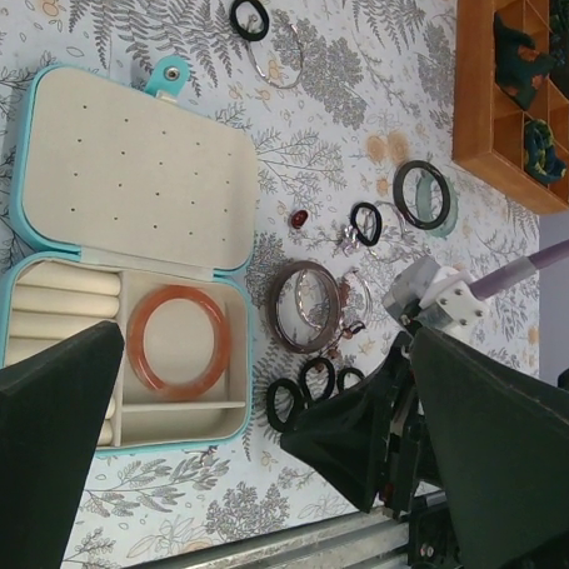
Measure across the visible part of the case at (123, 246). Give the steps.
Physical span ≈ 21.7 cm
Opposite edges: (116, 453), (129, 87)
Span in the image = √((129 − 116)² + (453 − 87)²) = 366 px
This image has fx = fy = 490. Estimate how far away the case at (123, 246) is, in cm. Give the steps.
Distance from the camera = focal length × physical span ÷ span in the image = 490 × 21.7 ÷ 366 = 29.1 cm
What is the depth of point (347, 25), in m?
0.481
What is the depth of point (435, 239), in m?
0.563
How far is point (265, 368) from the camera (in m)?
0.390
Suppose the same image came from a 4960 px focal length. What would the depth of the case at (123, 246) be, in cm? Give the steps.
Distance from the camera = focal length × physical span ÷ span in the image = 4960 × 21.7 ÷ 366 = 294.1 cm
